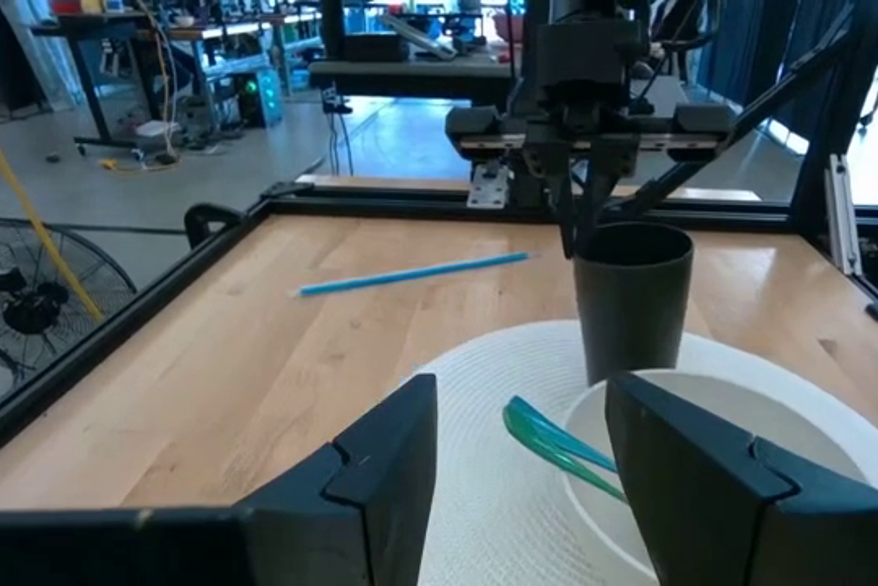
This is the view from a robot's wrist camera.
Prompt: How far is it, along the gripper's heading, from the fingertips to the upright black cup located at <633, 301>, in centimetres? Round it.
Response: 22cm

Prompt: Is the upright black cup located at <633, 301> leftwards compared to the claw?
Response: No

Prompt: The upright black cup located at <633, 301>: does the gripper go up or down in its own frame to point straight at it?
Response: Down

